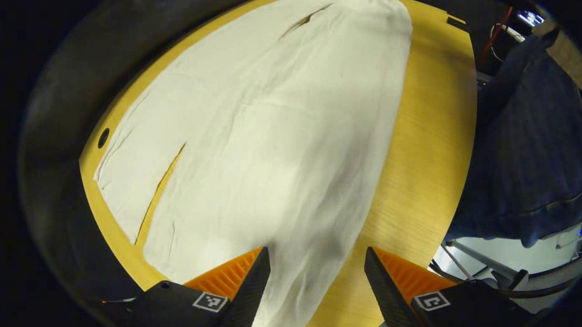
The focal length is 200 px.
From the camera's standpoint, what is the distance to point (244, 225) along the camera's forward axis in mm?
208

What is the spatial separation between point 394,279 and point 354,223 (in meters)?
0.101

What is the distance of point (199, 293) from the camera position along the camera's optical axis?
0.072 m

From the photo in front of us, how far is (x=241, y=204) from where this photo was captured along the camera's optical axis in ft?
0.712

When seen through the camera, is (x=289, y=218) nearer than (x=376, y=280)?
No

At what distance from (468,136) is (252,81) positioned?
1.080ft

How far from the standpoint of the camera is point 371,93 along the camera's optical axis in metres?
0.237

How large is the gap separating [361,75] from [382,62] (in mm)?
54

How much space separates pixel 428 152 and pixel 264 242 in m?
0.219

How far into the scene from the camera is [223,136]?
25.4 centimetres

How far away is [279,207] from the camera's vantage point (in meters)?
0.208

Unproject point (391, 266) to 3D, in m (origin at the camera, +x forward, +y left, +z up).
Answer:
(0.103, -0.064, -0.077)

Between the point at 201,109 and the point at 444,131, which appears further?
the point at 201,109

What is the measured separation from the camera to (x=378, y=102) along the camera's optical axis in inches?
9.05

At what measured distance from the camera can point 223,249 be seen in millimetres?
203

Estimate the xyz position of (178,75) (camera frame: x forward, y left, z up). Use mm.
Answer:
(329, 237, 203)
